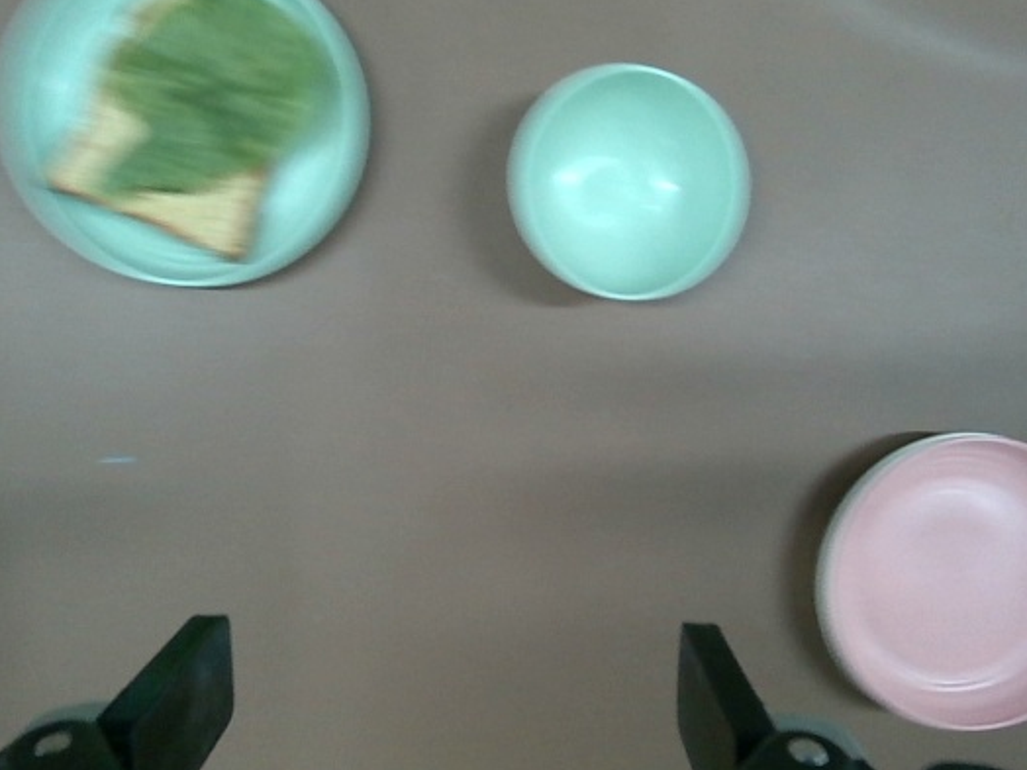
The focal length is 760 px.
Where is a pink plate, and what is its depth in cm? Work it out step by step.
Position in the image: (971, 598)
Edges: (971, 433), (971, 727)
Size in the image = 727 − 433 = 294 px
Real size ≈ 20.1 cm
Depth = focal length × real size / size in the image = 760 × 20.1 / 294 = 52.0 cm
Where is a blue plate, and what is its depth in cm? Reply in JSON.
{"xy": [59, 40], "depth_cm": 44.1}
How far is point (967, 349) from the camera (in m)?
0.526
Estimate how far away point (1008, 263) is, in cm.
52.5
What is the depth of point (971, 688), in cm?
51.8
